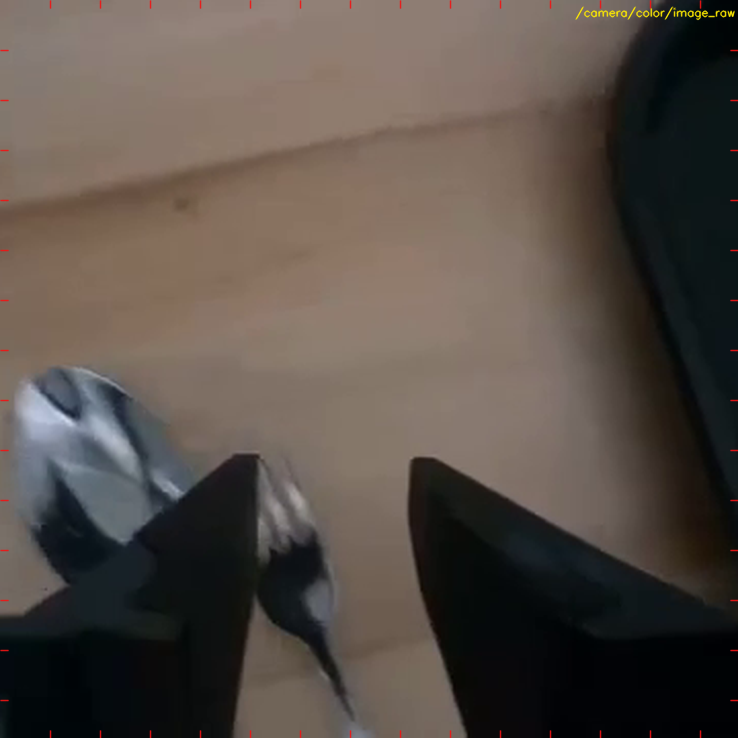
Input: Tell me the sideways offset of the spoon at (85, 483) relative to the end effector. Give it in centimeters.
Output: left: 5.8
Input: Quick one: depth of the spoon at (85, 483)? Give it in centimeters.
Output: 16.2
